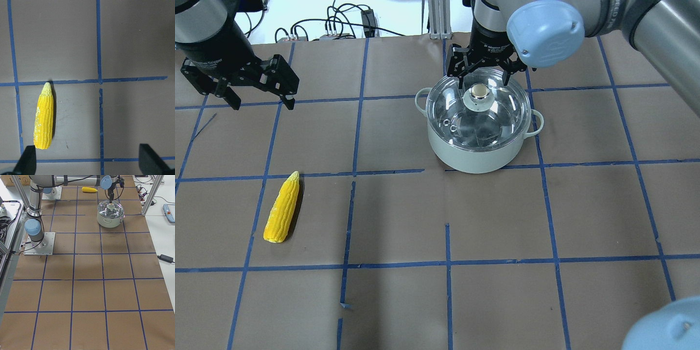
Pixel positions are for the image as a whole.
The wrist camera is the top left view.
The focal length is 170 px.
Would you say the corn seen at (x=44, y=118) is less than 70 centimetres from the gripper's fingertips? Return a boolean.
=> true
